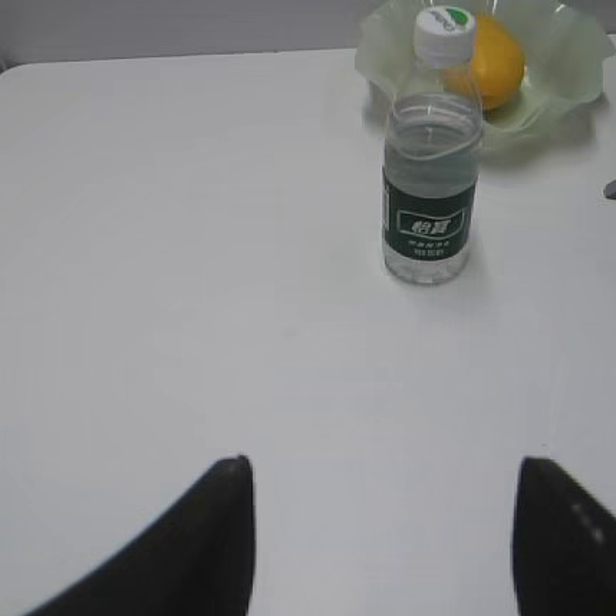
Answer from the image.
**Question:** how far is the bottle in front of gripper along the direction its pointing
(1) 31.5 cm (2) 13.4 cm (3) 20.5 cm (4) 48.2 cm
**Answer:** (1) 31.5 cm

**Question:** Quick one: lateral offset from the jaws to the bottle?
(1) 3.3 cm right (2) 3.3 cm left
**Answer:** (1) 3.3 cm right

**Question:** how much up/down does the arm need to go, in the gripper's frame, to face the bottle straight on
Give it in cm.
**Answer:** 0.7 cm up

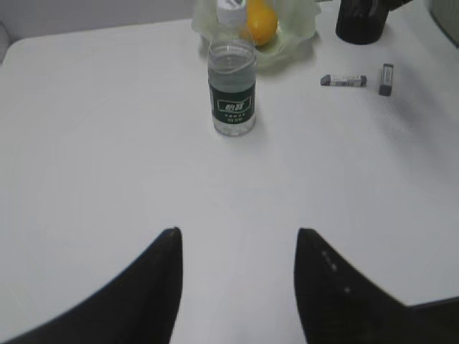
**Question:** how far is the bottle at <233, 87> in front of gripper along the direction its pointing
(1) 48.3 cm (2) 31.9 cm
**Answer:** (2) 31.9 cm

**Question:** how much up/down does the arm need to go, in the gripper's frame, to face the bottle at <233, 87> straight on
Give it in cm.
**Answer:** 0.5 cm up

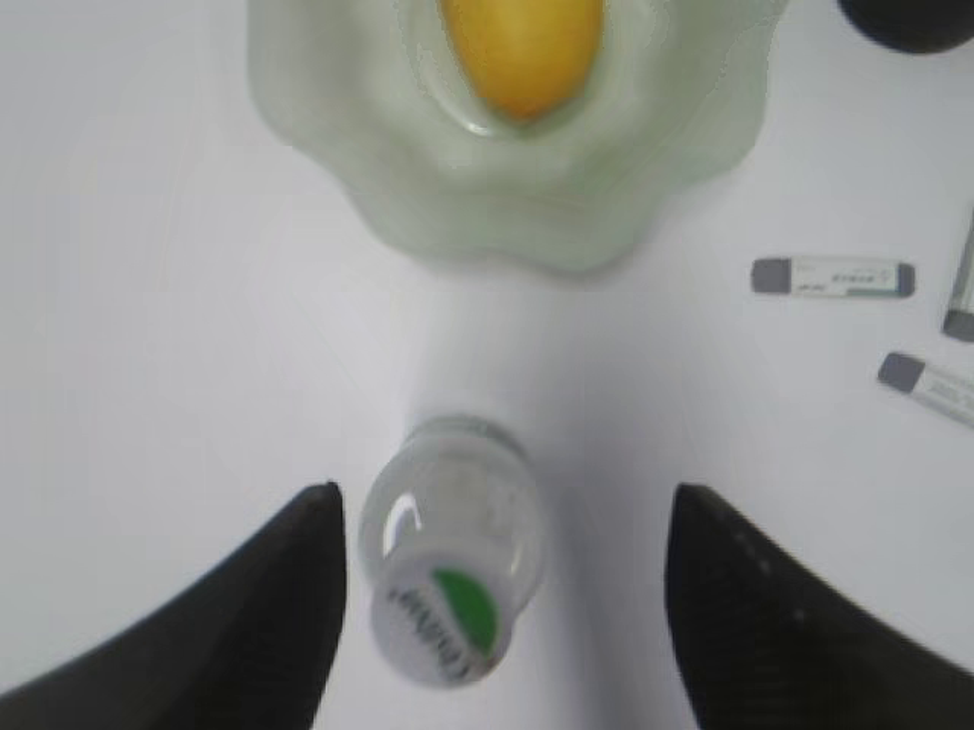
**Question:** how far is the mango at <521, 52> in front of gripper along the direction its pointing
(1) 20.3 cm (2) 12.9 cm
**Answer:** (1) 20.3 cm

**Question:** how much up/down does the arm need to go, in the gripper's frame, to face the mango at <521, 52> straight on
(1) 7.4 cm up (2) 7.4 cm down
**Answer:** (1) 7.4 cm up

